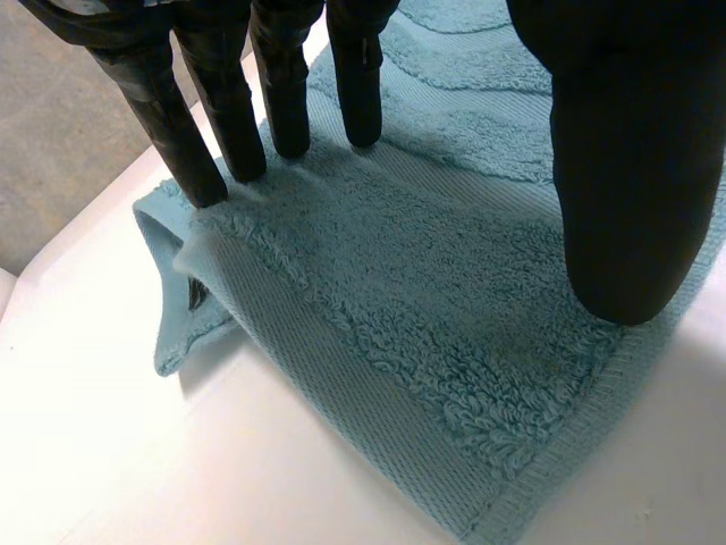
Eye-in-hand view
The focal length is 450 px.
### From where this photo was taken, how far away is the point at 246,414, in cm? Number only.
15

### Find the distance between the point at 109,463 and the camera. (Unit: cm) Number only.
18

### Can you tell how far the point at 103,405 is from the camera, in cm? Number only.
21

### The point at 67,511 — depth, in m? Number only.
0.18

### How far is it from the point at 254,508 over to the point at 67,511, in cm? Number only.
10

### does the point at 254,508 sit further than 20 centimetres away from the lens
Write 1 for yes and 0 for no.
0

